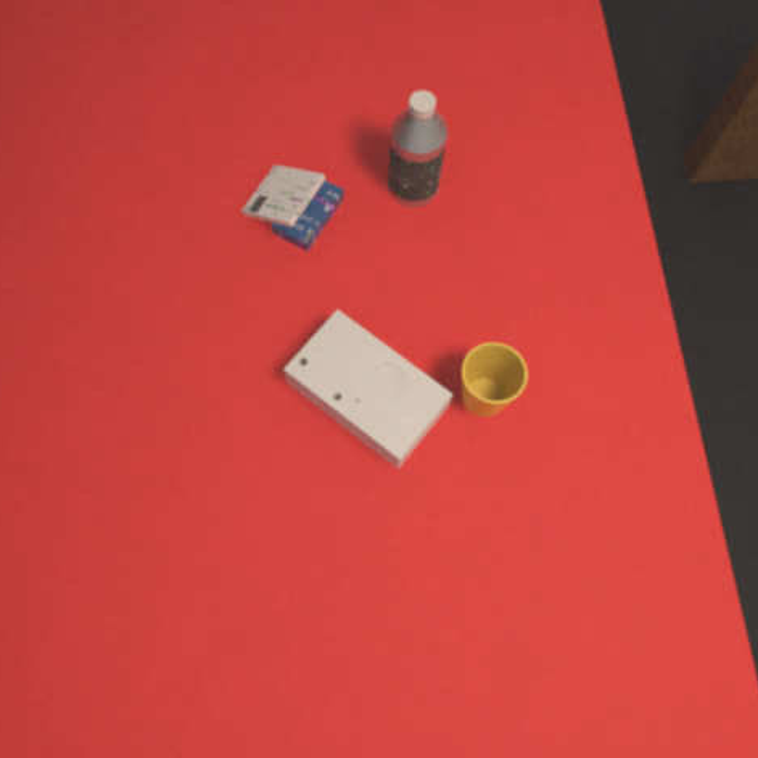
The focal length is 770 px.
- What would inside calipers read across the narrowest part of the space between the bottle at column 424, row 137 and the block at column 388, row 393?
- roughly 19.3 centimetres
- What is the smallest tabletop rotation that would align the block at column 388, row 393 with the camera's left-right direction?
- roughly 38°
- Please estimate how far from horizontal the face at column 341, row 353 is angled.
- roughly 0°
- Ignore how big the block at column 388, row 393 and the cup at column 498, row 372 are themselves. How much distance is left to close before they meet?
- roughly 1.3 centimetres
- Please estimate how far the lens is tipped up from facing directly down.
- roughly 20°
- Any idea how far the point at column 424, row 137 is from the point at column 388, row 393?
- roughly 30.5 centimetres
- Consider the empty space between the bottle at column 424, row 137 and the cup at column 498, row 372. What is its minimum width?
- roughly 24.0 centimetres
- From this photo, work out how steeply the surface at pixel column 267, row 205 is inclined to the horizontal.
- roughly 23°
